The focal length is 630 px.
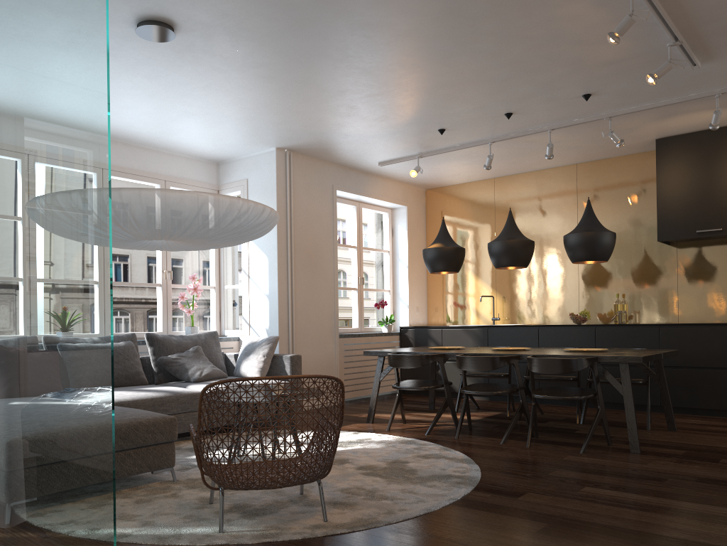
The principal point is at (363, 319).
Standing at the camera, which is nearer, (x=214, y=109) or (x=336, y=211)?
(x=214, y=109)

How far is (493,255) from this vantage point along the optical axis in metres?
5.55

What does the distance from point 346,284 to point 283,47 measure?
4869 centimetres

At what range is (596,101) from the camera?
17.5 feet

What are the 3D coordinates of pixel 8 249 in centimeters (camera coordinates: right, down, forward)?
(-144, -29, 255)

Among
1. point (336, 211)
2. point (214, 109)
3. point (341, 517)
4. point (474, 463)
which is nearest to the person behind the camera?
point (341, 517)

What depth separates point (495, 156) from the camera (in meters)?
7.05

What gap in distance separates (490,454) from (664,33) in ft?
9.91

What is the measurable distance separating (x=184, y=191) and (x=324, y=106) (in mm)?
2455

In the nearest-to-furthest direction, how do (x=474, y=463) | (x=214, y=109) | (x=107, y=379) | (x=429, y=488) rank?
1. (x=107, y=379)
2. (x=429, y=488)
3. (x=474, y=463)
4. (x=214, y=109)

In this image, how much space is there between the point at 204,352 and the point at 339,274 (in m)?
46.7

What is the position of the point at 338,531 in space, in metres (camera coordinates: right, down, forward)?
(-0.11, 0.95, 2.83)

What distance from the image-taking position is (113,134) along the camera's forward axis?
602cm

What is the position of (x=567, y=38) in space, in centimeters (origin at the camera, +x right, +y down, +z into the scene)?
(134, -185, 413)

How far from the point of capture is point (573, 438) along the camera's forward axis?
499 centimetres

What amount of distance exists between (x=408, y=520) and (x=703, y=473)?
200 cm

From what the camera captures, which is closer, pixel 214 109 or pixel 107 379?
pixel 107 379

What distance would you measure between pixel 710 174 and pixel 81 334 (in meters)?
6.09

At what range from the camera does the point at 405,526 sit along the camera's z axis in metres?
2.91

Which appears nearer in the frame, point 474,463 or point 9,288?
point 9,288

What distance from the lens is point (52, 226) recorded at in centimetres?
231

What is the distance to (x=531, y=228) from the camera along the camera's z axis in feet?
25.6

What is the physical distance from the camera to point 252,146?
256 inches
